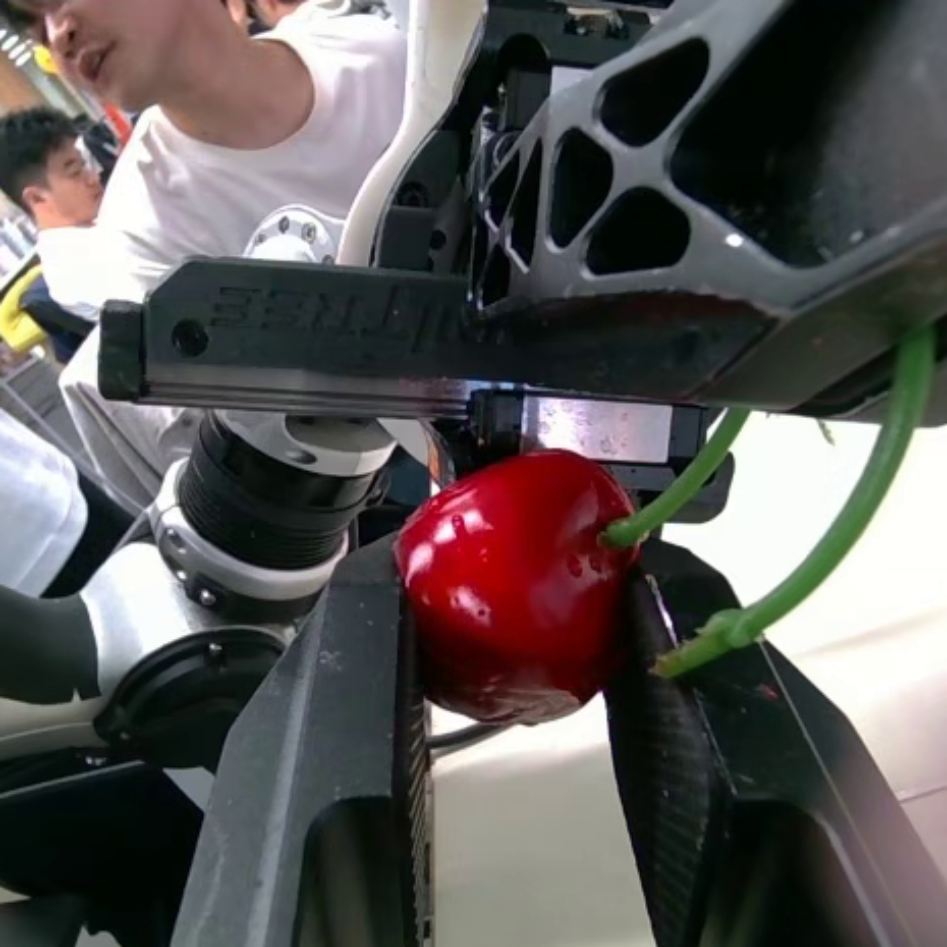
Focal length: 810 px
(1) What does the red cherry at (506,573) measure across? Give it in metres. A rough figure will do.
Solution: 0.02
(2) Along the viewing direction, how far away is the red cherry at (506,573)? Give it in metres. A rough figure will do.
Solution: 0.07
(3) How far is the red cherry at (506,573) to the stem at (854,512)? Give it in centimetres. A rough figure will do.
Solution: 3
